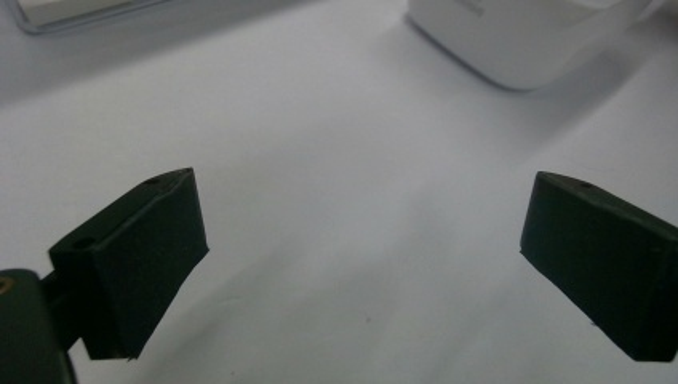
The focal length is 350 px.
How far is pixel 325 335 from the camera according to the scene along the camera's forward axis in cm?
11.4

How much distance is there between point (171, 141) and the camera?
0.498 feet

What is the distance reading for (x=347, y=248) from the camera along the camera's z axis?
0.434ft

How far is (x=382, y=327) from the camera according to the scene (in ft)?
0.39

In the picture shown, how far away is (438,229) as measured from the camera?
0.14 m

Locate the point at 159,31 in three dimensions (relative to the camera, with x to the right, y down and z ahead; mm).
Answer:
(-101, -90, 193)

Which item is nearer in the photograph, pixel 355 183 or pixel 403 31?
pixel 355 183

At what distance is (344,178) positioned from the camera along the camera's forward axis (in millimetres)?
151

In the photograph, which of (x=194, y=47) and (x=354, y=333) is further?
(x=194, y=47)

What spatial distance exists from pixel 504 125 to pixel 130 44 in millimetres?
204

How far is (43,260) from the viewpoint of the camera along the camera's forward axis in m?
0.12

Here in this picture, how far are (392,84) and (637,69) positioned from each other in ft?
0.57

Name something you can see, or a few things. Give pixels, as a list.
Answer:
- container (518,39)

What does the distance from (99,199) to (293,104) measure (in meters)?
0.09

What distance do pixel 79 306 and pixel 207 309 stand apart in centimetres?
5.7

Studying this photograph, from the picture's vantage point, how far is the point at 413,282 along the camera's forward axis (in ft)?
0.42

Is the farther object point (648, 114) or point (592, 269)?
point (648, 114)

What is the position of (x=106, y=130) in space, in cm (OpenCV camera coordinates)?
(-10.2, -2.7, 15.2)
